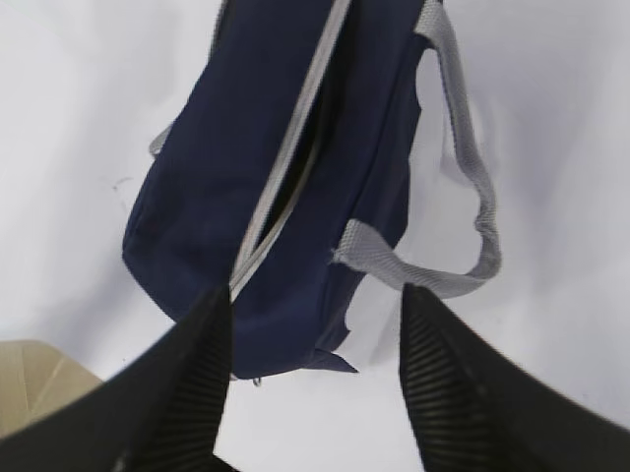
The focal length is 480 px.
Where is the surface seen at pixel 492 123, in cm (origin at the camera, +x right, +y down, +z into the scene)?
(15.2, -8.2, 42.1)

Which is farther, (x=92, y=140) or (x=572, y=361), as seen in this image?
(x=92, y=140)

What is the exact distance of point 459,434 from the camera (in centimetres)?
7.9

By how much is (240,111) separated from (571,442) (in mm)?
194

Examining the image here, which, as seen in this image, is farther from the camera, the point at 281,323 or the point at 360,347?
the point at 360,347

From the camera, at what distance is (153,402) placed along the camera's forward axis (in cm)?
7.2

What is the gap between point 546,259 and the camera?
0.39 meters

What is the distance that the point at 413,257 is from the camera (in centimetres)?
40.1

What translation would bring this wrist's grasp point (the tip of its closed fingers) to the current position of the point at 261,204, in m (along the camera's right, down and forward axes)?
(-0.025, -0.032, 0.102)

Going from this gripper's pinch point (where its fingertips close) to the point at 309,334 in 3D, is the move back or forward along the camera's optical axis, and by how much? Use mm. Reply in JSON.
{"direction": "forward", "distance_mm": 106}

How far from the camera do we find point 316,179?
0.747 ft

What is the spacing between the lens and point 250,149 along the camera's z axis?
0.731 feet

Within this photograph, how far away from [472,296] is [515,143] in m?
0.14

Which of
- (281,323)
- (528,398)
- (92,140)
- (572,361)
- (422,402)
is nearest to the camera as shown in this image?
(528,398)

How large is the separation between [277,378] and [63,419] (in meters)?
0.34

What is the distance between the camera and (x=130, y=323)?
1.382 ft

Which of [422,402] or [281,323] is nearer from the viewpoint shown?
[422,402]

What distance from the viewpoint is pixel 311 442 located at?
0.38 metres

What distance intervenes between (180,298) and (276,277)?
0.05 m

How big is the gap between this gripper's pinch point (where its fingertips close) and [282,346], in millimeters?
120

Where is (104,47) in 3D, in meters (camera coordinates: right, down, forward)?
(-0.219, -0.176, 0.501)

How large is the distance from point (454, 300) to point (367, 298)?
0.07m

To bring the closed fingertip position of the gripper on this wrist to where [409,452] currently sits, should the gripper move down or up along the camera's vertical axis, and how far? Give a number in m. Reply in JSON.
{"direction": "down", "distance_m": 0.149}

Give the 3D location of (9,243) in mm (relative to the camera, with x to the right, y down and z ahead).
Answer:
(-291, 24, 460)

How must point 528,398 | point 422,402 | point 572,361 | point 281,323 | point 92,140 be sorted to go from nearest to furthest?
point 528,398, point 422,402, point 281,323, point 572,361, point 92,140

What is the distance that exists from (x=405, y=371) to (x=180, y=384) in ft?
0.18

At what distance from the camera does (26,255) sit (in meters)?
0.45
